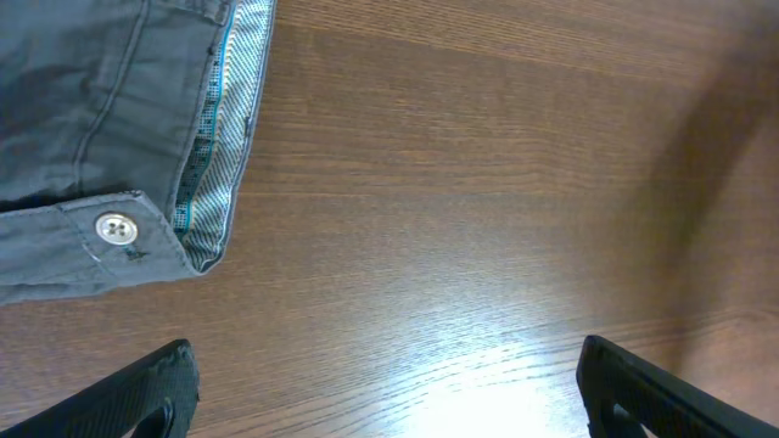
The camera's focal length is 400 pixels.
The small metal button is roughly 1.5 cm across.
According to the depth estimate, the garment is 18.3 cm from the camera.
